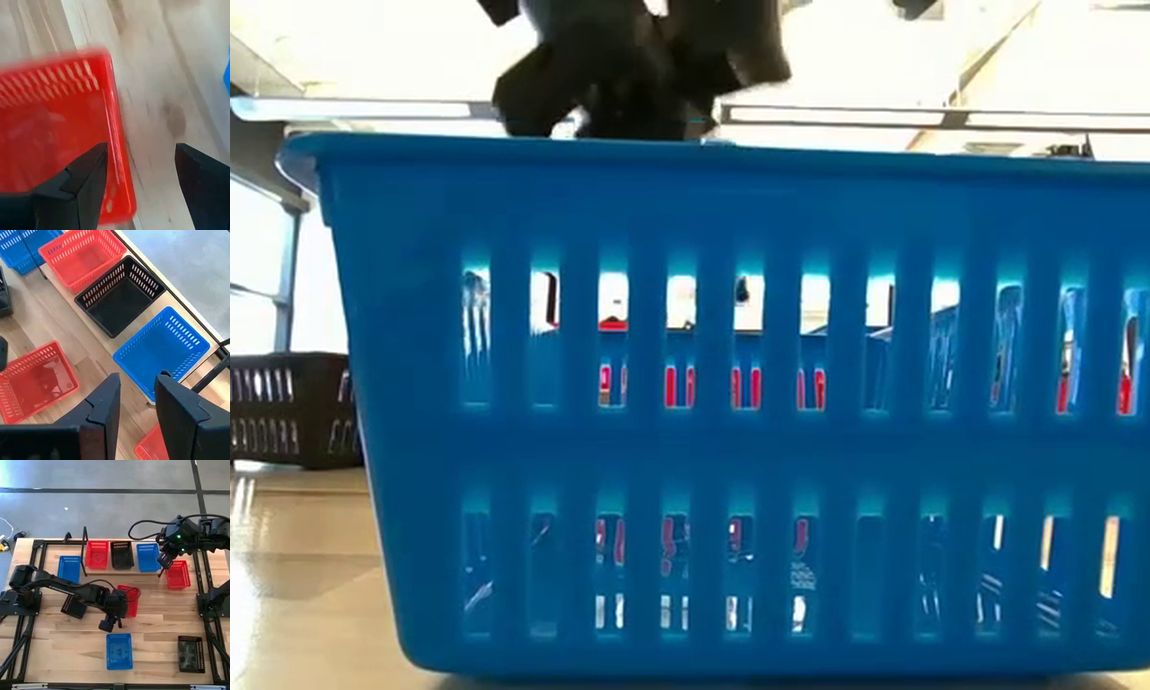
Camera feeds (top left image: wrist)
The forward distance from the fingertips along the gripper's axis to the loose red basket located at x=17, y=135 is 8.7 centimeters.
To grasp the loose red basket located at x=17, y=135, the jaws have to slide left.
